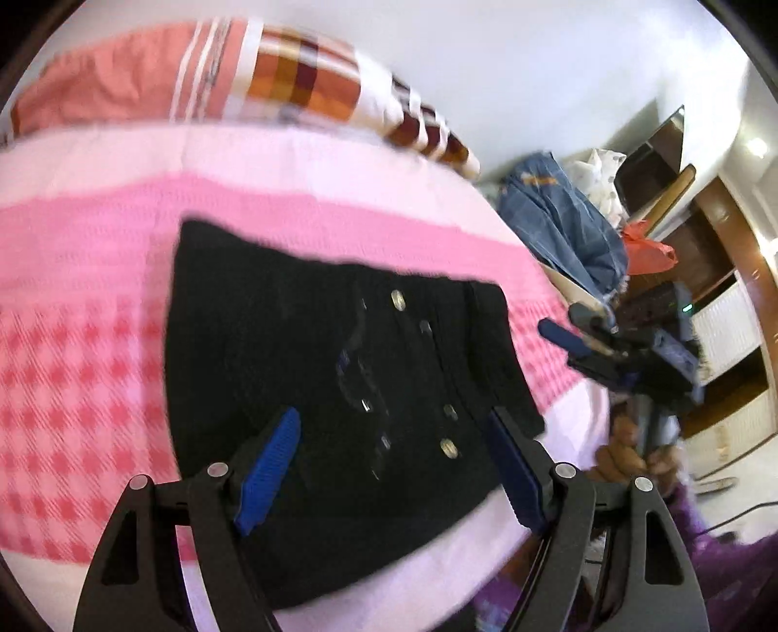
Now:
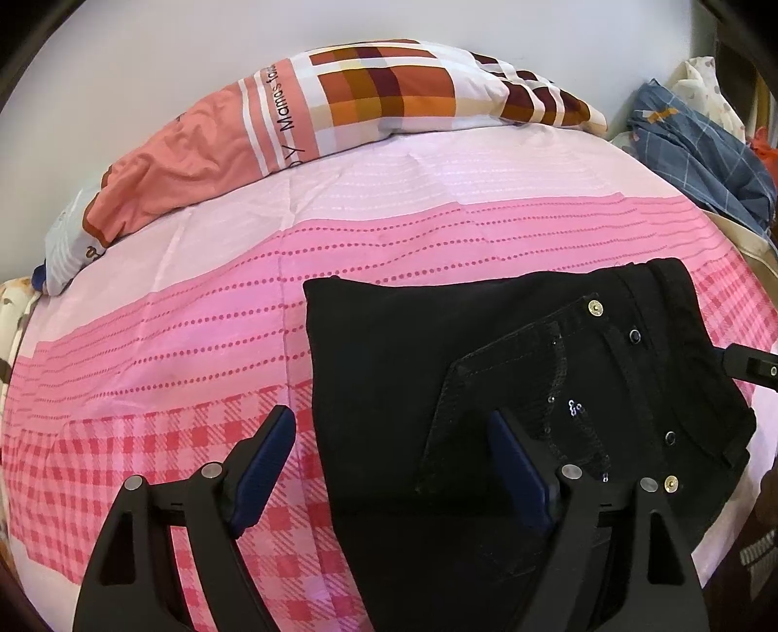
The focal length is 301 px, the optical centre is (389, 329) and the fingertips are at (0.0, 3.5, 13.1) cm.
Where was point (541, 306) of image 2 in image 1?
[355, 287]
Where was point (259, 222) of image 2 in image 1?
[152, 159]
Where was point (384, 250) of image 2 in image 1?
[242, 214]
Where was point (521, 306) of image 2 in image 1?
[340, 283]
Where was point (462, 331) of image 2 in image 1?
[287, 284]
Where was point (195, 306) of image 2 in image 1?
[81, 216]
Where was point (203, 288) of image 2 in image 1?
[88, 204]
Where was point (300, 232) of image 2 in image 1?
[182, 177]
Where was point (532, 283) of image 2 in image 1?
[350, 267]
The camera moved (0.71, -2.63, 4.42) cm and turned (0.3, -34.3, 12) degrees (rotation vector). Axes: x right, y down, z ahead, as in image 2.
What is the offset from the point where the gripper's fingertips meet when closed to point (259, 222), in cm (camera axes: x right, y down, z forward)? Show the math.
Same point in image 1: (152, 159)
Lens distortion: too large to triangulate
Depth ≈ 25.4 cm
Right of the camera ≈ -12.4 cm
Down from the camera ≈ -10.2 cm
Offset = (right, down, depth) - fingertips = (-12.4, -10.2, 25.4) - (0.0, 3.5, 13.1) = (-12.4, -13.7, 12.3) cm
Is that point where the fingertips would close? no
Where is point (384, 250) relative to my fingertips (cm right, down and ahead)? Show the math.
Same point in image 1: (242, 214)
Lens distortion: too large to triangulate
Depth ≈ 21.8 cm
Right of the camera ≈ -0.4 cm
Down from the camera ≈ -5.9 cm
Offset = (right, down, depth) - fingertips = (-0.4, -5.9, 21.8) - (0.0, 3.5, 13.1) = (-0.4, -9.4, 8.7) cm
Is that point where the fingertips would close? no
